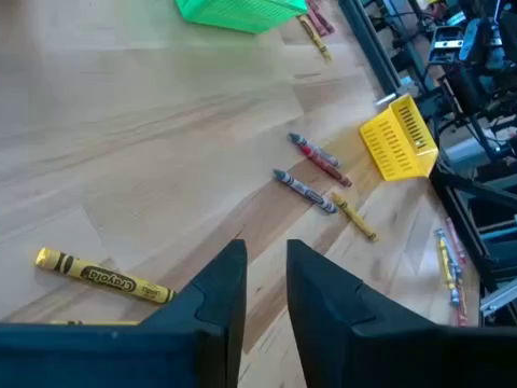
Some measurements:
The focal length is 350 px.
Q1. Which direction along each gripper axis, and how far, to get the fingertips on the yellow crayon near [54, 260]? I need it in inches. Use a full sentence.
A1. The TCP reaches the yellow crayon near [54, 260] after a tool-frame translation of 3.8 inches left, 1.2 inches down and 1.9 inches forward.

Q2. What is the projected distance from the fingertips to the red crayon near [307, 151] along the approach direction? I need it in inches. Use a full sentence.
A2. The forward offset of the red crayon near [307, 151] from the gripper's fingertips along the tool axis is 10.7 inches.

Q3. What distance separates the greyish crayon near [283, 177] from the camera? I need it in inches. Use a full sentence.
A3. From the look of it, the greyish crayon near [283, 177] is 12.8 inches from the camera.

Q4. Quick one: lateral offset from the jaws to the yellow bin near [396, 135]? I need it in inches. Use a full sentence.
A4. The lateral shift required before the jaws line up with the yellow bin near [396, 135] is 8.2 inches right.

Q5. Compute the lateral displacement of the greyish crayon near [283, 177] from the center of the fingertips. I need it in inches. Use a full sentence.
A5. To line the gripper up with the greyish crayon near [283, 177], it needs to move 1.3 inches right.

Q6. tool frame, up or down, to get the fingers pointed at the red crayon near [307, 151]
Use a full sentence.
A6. In the tool frame, pointing straight at the red crayon near [307, 151] requires the gripper to move down.

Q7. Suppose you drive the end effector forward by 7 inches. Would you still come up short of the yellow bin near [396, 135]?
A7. yes

